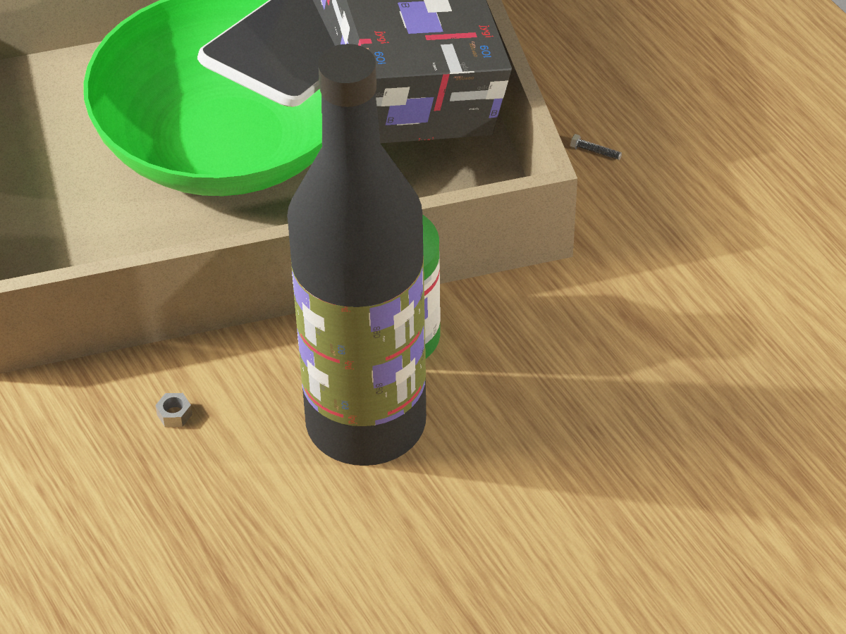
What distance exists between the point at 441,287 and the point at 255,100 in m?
0.216

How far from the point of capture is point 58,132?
152.6 centimetres

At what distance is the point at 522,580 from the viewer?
1282mm

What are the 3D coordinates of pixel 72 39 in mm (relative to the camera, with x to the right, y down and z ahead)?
(-255, -201, 1579)

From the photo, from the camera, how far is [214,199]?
4.863 ft

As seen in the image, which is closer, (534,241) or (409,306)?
(409,306)

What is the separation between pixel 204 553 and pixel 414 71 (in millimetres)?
338

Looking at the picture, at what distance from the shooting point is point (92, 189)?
149.0 centimetres

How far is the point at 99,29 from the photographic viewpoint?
1.578 m

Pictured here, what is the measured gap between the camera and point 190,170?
1493 millimetres

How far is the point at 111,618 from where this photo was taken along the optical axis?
4.163 ft

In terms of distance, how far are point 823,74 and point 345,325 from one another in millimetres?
496

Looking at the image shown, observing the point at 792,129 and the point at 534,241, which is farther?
the point at 792,129

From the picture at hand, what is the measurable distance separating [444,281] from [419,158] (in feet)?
0.373

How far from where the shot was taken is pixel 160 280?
1.363 meters

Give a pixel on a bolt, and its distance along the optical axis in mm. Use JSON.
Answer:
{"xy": [593, 147], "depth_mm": 1505}

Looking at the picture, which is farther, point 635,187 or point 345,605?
point 635,187

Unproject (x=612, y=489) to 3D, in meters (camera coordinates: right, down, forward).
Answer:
(0.115, 0.105, 1.324)

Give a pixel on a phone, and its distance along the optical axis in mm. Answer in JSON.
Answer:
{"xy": [273, 51], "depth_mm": 1433}
